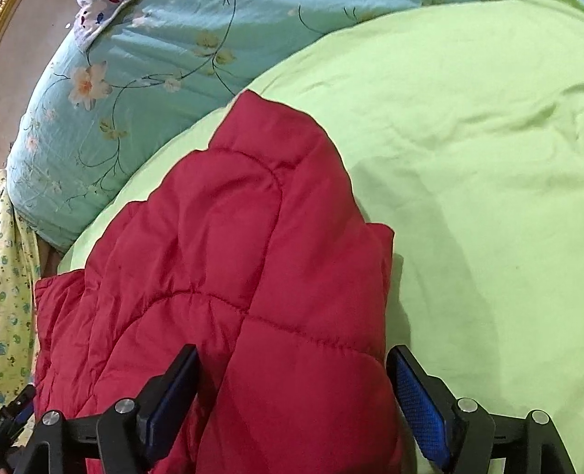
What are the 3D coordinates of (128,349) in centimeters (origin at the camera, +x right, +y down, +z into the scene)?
(-9.0, 5.9, 12.8)

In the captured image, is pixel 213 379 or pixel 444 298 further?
pixel 444 298

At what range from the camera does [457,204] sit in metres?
0.160

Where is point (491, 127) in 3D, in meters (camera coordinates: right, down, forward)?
(0.154, -0.091, 0.171)

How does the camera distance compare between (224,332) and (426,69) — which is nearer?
(224,332)

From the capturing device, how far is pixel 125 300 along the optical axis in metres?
0.150

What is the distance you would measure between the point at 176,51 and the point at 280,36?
174 mm

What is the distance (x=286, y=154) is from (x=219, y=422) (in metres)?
0.132

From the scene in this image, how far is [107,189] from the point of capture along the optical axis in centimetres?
57.5

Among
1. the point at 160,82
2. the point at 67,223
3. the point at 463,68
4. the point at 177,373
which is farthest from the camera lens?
the point at 67,223

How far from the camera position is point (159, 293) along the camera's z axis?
14.0cm

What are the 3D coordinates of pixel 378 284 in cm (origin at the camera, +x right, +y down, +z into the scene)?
(3.3, 1.8, 10.5)

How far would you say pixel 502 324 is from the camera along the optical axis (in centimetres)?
10.6

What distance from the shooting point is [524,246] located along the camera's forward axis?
0.388 ft

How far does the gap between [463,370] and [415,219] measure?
0.100 metres

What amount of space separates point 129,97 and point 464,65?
0.527 m

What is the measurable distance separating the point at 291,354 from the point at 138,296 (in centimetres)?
10.4

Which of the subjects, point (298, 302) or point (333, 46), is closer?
point (298, 302)

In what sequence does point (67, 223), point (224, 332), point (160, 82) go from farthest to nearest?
point (67, 223) → point (160, 82) → point (224, 332)

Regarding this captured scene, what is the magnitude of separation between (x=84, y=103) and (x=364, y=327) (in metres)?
0.614

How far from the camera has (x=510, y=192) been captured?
0.139 m

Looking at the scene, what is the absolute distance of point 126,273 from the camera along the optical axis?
0.523 ft

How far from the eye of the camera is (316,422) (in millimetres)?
75
